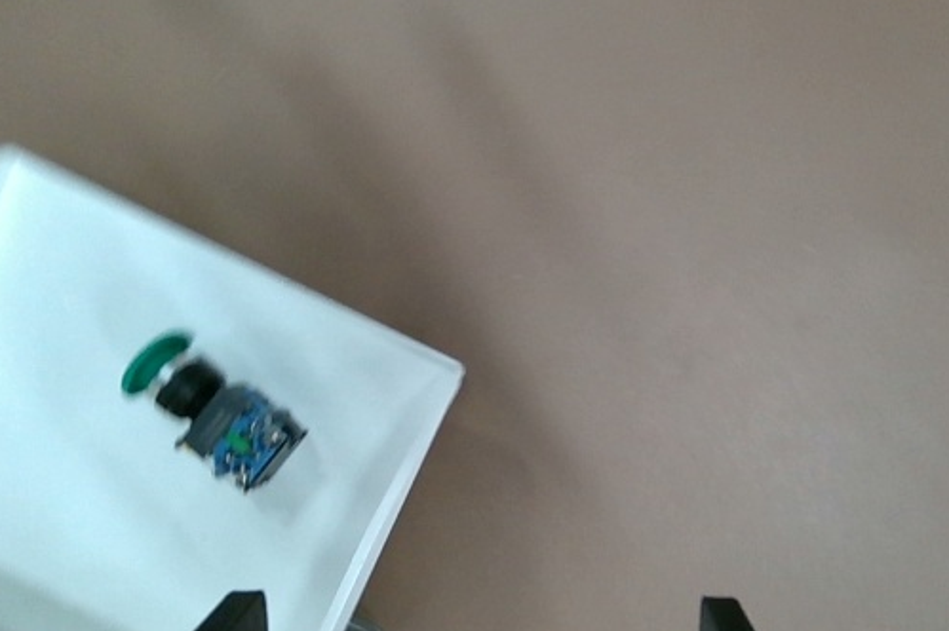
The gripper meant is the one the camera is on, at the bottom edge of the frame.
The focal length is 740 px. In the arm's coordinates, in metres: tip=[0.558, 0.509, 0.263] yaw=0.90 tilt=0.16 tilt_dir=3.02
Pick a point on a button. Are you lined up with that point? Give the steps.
Button: at (213, 411)
Spot straight below the gripper: (555, 459)
Offset right in the picture ~ -0.147 m
Offset up in the picture ~ 0.036 m
Picture right, in the arm's axes = (cos(yaw), sin(yaw)) = (cos(0.90), sin(0.90)) = (0.622, 0.783)
Picture up, in the arm's axes = (-sin(yaw), cos(yaw)) = (-0.783, 0.622)
Move = offset right * picture right + offset up * picture up = -0.147 * (0.622, 0.783) + 0.036 * (-0.783, 0.622) = (-0.120, -0.093) m
Goal = tip + move = (0.558, 0.509) + (-0.120, -0.093) = (0.438, 0.416) m
Distance to move = sqrt((-0.120)**2 + (-0.093)**2) = 0.152 m
Lined up (within 0.02 m)? 0.152 >= 0.02, so no
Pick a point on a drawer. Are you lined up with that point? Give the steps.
Drawer: at (40, 479)
Spot straight below the gripper: (555, 459)
Offset right in the picture ~ -0.253 m
Offset up in the picture ~ 0.001 m
Picture right, in the arm's axes = (cos(yaw), sin(yaw)) = (cos(0.90), sin(0.90)) = (0.622, 0.783)
Picture up, in the arm's axes = (-sin(yaw), cos(yaw)) = (-0.783, 0.622)
Move = offset right * picture right + offset up * picture up = -0.253 * (0.622, 0.783) + 0.001 * (-0.783, 0.622) = (-0.158, -0.197) m
Goal = tip + move = (0.558, 0.509) + (-0.158, -0.197) = (0.400, 0.312) m
Distance to move = sqrt((-0.158)**2 + (-0.197)**2) = 0.253 m
Lined up (within 0.02 m)? 0.253 >= 0.02, so no
